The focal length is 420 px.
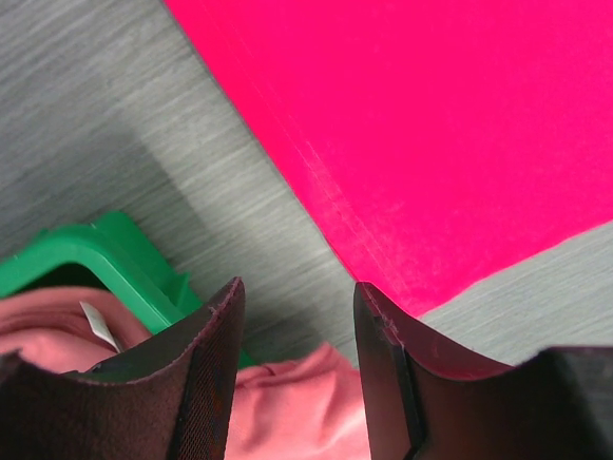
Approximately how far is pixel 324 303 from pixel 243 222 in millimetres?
76

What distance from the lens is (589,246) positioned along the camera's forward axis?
26.5 centimetres

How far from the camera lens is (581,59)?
0.209 metres

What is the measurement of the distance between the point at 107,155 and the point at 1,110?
0.162ft

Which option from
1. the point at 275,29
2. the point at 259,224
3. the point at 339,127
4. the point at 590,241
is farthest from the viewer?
the point at 590,241

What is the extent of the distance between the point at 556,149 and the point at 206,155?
193 mm

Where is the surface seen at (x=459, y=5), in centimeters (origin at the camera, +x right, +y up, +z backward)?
(7.1, 10.5, -19.2)

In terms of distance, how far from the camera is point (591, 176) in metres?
0.239

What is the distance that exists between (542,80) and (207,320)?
8.18 inches

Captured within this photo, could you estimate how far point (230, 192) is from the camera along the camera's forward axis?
226 millimetres

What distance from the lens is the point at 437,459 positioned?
0.063m

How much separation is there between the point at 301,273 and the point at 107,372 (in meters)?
0.187

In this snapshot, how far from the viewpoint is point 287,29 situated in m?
0.191

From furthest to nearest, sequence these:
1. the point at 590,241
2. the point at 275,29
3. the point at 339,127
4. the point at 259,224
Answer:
the point at 590,241 → the point at 259,224 → the point at 339,127 → the point at 275,29

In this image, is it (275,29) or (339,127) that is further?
(339,127)

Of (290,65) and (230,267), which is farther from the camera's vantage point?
(230,267)

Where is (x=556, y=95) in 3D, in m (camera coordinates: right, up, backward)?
(0.132, 0.071, -0.216)

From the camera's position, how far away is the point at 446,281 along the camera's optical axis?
26.3cm

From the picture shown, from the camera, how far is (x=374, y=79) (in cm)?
20.4

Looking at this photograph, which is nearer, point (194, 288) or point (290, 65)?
point (290, 65)

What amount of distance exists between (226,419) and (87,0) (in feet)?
0.596

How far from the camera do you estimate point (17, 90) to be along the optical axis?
19.3 centimetres

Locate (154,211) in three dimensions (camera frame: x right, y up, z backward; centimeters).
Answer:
(-8.3, 1.0, -22.6)
